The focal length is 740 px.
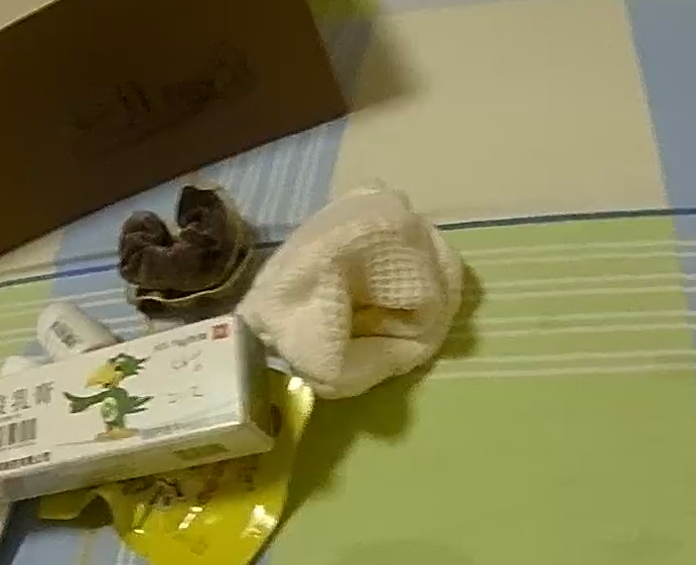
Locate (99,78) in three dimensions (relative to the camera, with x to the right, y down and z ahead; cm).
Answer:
(-11.1, -9.7, 32.3)

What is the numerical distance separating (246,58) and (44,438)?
193mm

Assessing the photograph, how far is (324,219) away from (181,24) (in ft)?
0.386

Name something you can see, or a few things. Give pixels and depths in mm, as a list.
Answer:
- white cloth (362, 284): 246 mm

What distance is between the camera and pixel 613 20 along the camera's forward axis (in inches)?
14.78

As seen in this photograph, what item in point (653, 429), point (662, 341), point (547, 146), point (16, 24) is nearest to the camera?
point (653, 429)

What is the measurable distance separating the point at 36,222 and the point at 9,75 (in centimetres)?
9.2

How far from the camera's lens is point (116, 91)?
33.1 cm

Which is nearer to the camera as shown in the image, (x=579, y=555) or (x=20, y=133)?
(x=579, y=555)

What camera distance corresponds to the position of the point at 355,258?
9.55 inches

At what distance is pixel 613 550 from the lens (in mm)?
208

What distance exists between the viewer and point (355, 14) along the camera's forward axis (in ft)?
1.428

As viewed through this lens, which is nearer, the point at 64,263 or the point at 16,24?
the point at 16,24

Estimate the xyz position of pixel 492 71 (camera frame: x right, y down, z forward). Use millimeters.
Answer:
(72, -109, 369)

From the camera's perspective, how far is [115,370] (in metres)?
0.238

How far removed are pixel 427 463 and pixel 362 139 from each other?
17.4 centimetres

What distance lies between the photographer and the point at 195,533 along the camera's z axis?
0.242 m

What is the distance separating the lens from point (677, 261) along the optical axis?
27.1 centimetres
